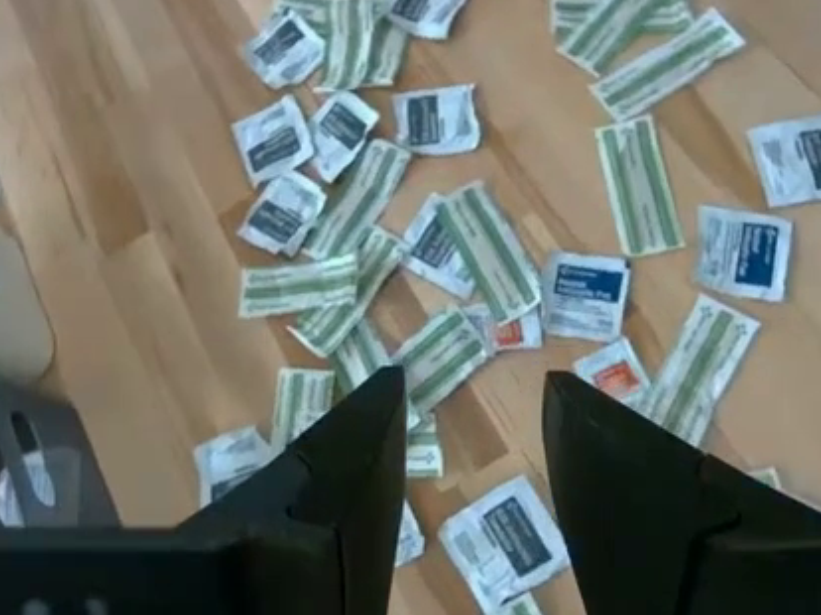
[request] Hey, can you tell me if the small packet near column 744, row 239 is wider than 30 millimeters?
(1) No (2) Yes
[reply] 2
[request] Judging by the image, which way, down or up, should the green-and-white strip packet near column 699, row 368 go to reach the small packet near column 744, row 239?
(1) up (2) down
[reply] 1
